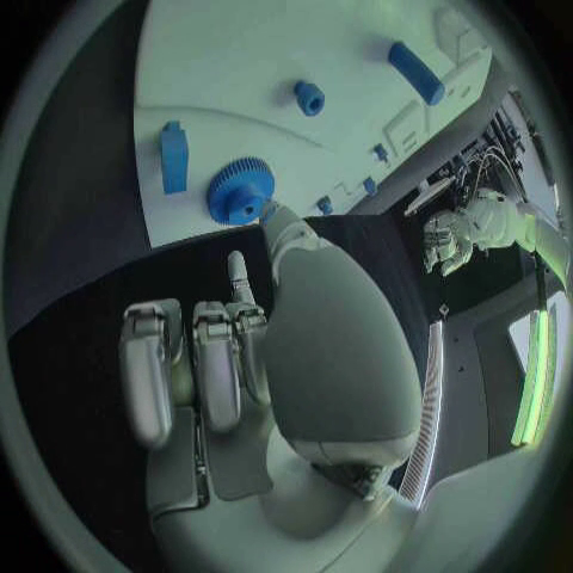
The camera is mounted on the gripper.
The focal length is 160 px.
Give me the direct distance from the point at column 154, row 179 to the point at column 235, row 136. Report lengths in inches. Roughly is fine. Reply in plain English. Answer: I'd say 2 inches.
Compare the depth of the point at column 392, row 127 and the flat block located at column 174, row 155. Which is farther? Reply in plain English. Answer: The farther one is the point at column 392, row 127.
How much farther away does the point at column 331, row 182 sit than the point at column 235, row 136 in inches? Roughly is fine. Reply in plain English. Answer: The point at column 331, row 182 sits 5 inches further back.
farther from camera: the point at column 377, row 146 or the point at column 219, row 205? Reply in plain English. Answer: That would be the point at column 377, row 146.
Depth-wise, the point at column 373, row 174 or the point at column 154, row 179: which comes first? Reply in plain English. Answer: The point at column 154, row 179, by the look of it.
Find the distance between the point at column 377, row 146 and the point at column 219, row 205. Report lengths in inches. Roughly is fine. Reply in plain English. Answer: It's about 8 inches.
